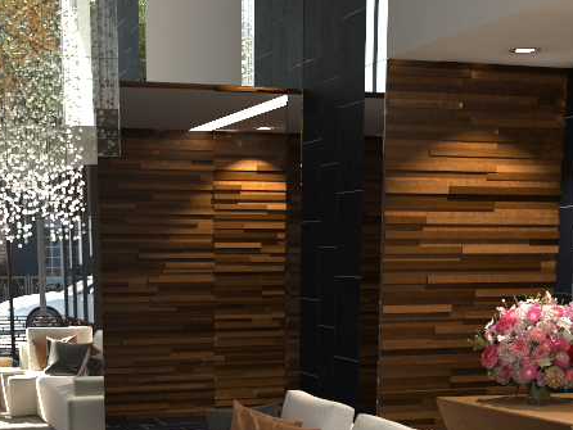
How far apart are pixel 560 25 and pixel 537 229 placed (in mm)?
1735

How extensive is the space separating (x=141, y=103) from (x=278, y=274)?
115 inches

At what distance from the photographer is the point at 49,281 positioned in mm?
7852

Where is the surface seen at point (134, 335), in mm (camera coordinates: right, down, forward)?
(-1508, 1168, 11031)

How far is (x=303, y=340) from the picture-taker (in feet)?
27.7

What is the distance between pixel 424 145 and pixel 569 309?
1.42 meters

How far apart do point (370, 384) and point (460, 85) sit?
195cm

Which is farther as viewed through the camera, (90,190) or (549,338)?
(90,190)

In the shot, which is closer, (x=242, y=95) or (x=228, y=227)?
(x=242, y=95)

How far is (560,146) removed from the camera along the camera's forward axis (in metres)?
7.75

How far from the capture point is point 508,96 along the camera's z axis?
7604 millimetres

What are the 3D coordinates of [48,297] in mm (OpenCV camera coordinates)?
(-1673, 560, 7843)

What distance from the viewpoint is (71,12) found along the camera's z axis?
7057mm

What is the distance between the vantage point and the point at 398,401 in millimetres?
7290

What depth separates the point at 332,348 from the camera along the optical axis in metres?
7.95

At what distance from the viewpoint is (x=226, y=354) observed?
1137 cm

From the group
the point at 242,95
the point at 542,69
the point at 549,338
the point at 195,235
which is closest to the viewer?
the point at 549,338

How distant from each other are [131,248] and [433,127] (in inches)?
175

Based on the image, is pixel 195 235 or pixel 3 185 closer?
pixel 3 185

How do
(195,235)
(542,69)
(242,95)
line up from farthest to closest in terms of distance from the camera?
1. (195,235)
2. (242,95)
3. (542,69)

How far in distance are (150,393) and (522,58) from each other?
5.36 m

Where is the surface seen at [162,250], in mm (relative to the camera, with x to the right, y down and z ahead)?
(-1222, 352, 11170)

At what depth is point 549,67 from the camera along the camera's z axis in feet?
25.3
